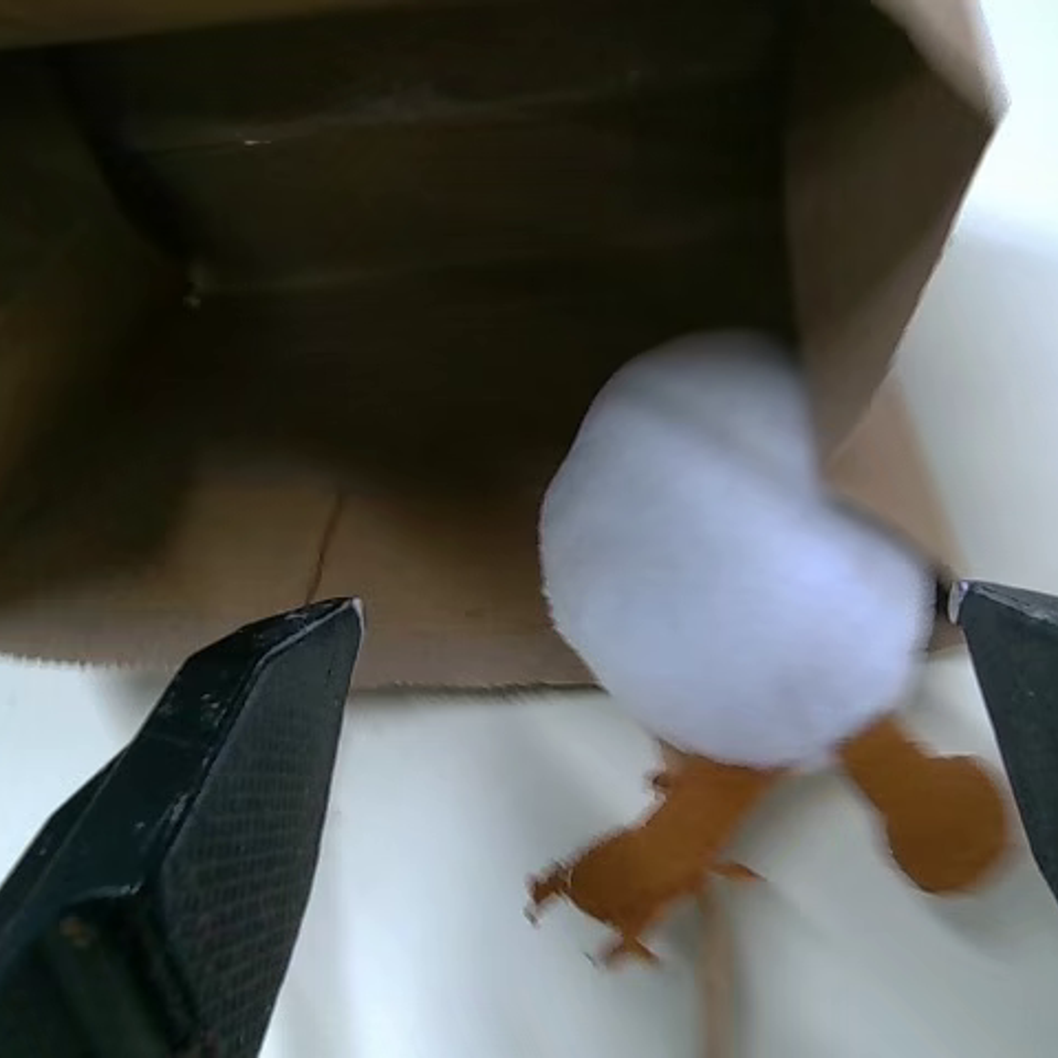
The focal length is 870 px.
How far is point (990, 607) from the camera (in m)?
0.093
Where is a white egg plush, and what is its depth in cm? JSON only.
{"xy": [748, 616], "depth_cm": 11.7}
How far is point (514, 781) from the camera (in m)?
0.152
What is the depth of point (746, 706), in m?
0.119
